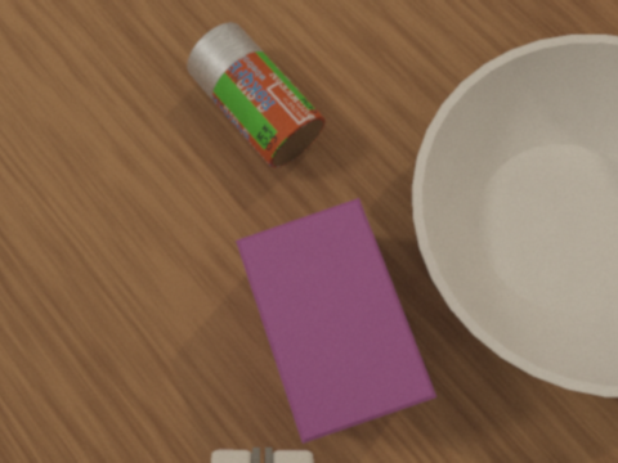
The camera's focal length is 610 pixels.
**Tell me how much more distant the battery @ (255,94) is than the block @ (334,320).
(A) 0.9 in (B) 1.6 in**
(B)

**Depth to the bowl @ (563,211), please.
(A) 15.8 in (B) 8.7 in**
(B)

**So how far away from us is the spot at (612,46) in this picture?
(A) 8.1 in (B) 3.9 in**
(A)

**Depth reading at the spot at (397,382)?
(A) 15.8 in (B) 10.2 in (C) 24.6 in (D) 6.6 in**
(D)

**camera to the spot at (56,347) distance pls
(A) 12.5 in (B) 8.5 in**
(B)

**What's the range from the camera to the spot at (598,270)?
(A) 8.5 in (B) 34.8 in (C) 17.2 in (D) 70.5 in**
(A)

